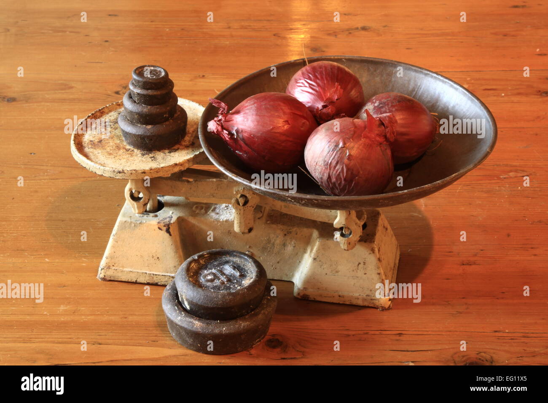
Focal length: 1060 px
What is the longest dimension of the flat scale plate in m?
That's around 0.115 meters.

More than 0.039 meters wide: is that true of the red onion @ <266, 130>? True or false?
true

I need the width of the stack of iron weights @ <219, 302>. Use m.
Close to 0.089 meters.

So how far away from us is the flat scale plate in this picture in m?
Close to 0.926 meters.

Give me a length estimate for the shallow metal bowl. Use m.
About 0.249 meters, I think.

